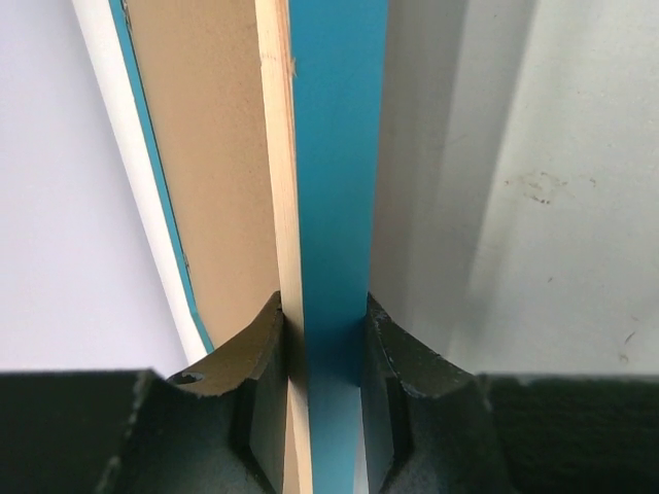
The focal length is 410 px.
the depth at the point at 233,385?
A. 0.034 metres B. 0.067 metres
B
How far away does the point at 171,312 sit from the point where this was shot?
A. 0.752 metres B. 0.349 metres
A
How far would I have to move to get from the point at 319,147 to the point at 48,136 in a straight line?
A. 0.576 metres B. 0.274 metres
A
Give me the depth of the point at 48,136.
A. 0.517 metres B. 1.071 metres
A
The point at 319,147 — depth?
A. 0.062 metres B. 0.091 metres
B
